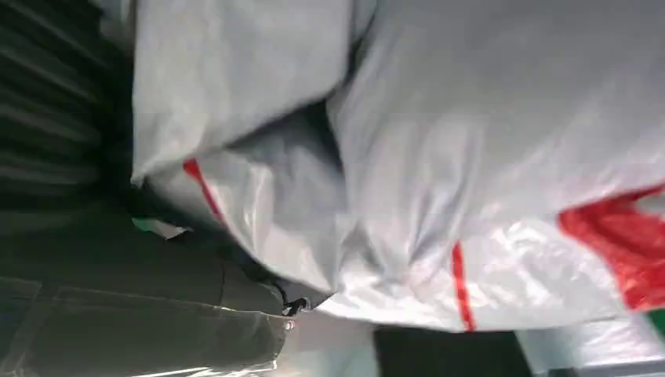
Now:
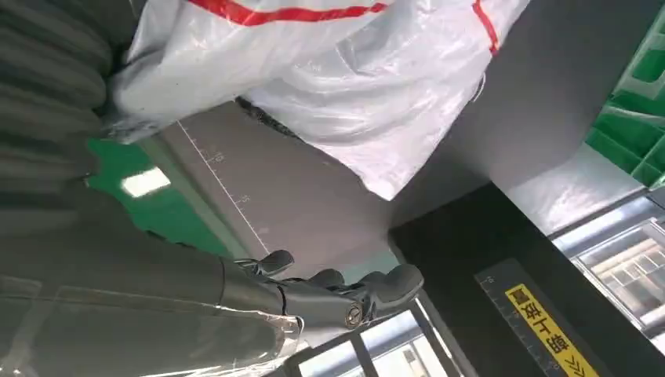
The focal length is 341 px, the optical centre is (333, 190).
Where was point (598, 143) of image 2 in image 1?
out of view
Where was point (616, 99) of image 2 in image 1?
out of view
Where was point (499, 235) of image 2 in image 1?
out of view
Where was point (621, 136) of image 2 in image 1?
out of view
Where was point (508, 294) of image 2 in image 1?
out of view
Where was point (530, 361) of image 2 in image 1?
out of view
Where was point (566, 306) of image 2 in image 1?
out of view
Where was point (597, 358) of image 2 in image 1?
out of view
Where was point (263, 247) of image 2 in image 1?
hidden
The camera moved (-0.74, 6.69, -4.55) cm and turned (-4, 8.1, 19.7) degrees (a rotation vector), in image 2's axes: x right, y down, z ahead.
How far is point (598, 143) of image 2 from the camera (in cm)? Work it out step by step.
Same point in image 1: out of view, so can't triangulate
Depth by eye ~ 42.8 cm
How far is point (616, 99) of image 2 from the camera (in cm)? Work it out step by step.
Same point in image 1: out of view, so can't triangulate
Depth by eye ~ 38.5 cm
